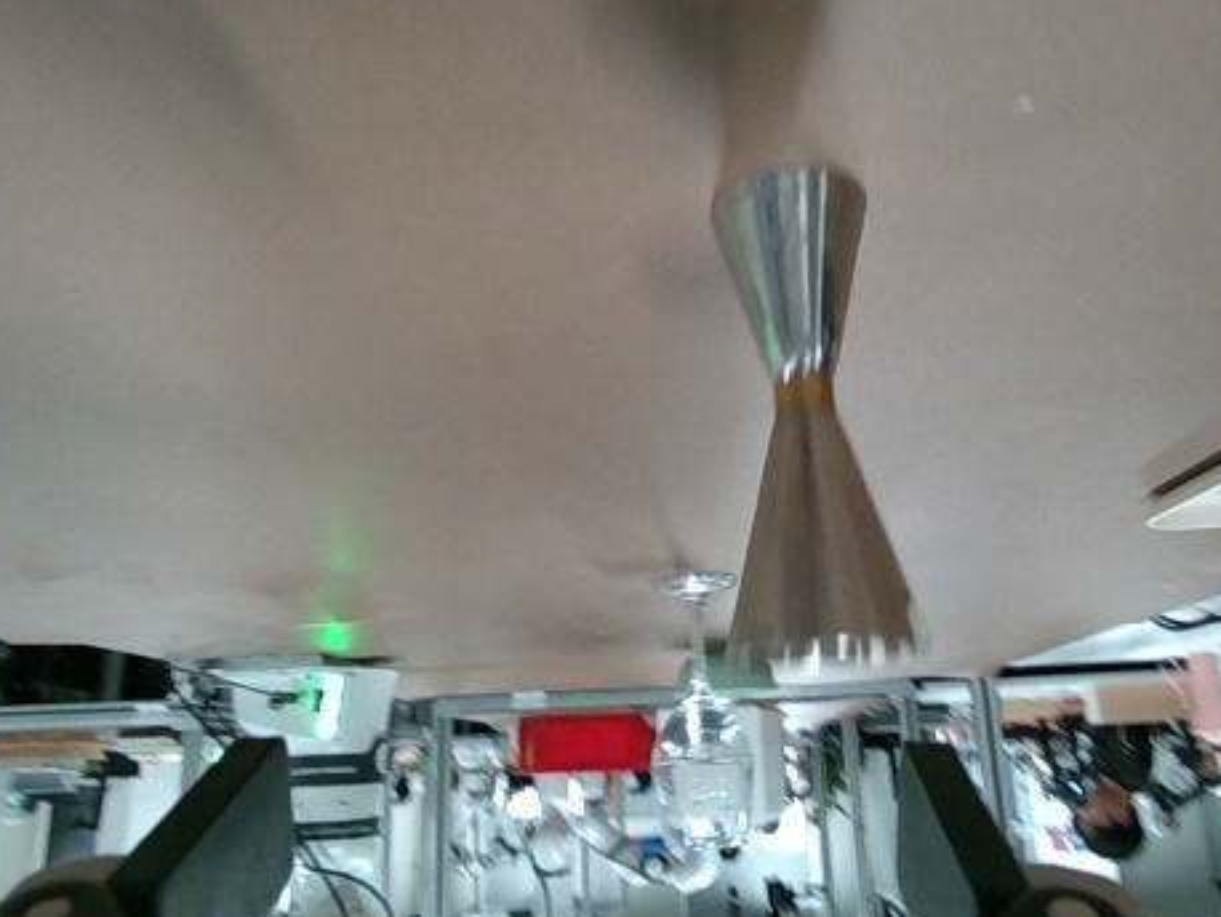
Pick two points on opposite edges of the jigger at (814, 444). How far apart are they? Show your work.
True size ≈ 11.8 cm
Edges: (804, 165), (823, 661)
Apparent size = √((823 − 804)² + (661 − 165)²) = 496 px
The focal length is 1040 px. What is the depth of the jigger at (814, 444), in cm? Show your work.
Depth = focal length × true size / apparent size = 1040 × 11.8 / 496 = 24.7 cm
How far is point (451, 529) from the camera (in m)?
0.610
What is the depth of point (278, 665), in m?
1.246
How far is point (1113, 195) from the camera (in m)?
0.269
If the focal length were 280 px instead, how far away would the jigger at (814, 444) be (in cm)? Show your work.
Depth = focal length × true size / apparent size = 280 × 11.8 / 496 = 6.7 cm
